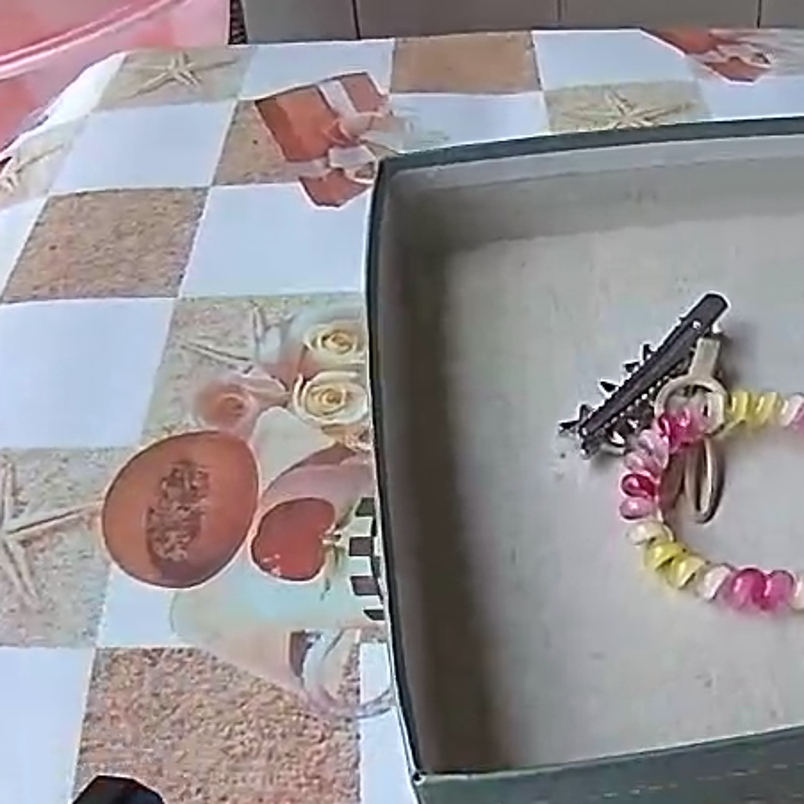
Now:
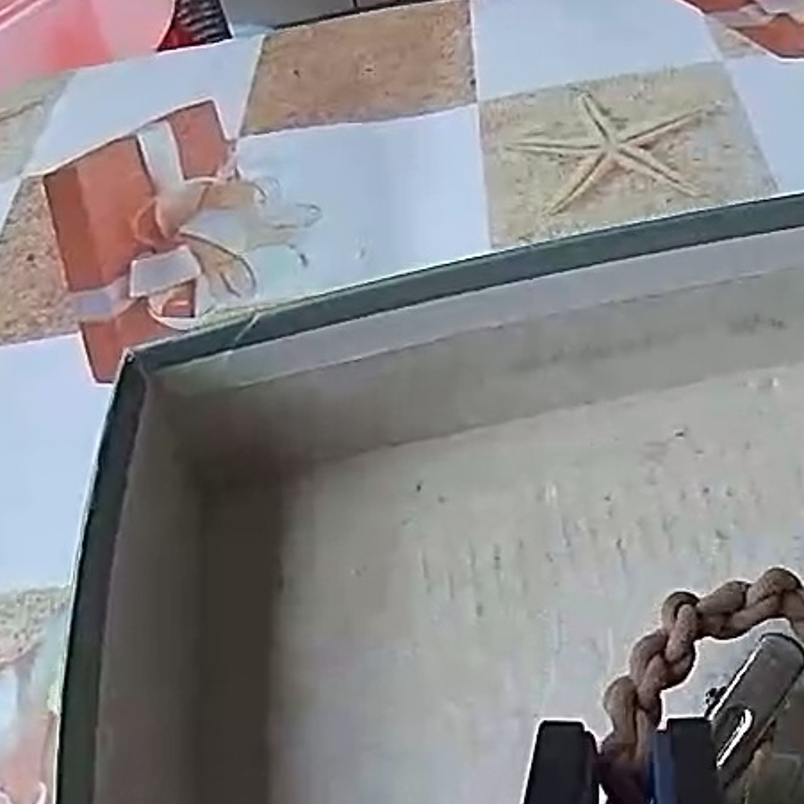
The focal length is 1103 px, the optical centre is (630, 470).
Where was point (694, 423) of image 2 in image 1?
[671, 238]
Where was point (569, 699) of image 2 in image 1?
[604, 339]
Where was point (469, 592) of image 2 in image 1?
[551, 298]
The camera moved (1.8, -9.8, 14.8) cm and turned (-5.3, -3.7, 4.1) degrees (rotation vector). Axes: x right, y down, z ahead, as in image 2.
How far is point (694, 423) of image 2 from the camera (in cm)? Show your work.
Match in image 1: (671, 238)
Lens distortion: small
With the camera's turn undone = (671, 238) rotated by (5.3, 3.7, -4.1) degrees = (724, 123)
Shift in y = 123 - 423 = -300 px
Pixels from centre = 123 - 470 = -347 px
Depth = (focal length * move down - pixels from centre * move ahead) / shift = (1103 * (-9.8) - (-347) * 14.8) / (-300) = (-10809.4 - (-5135.6)) / (-300) = -5673.8 / (-300) = 18.9 cm
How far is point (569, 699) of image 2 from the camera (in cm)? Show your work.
Match in image 1: (604, 339)
Lens distortion: small
With the camera's turn undone = (604, 339) rotated by (5.3, 3.7, -4.1) degrees = (662, 234)
Shift in y = 234 - 699 = -465 px
Pixels from centre = 234 - 470 = -236 px
Depth = (focal length * move down - pixels from centre * move ahead) / shift = (1103 * (-9.8) - (-236) * 14.8) / (-465) = (-10809.4 - (-3492.8)) / (-465) = -7316.6 / (-465) = 15.7 cm
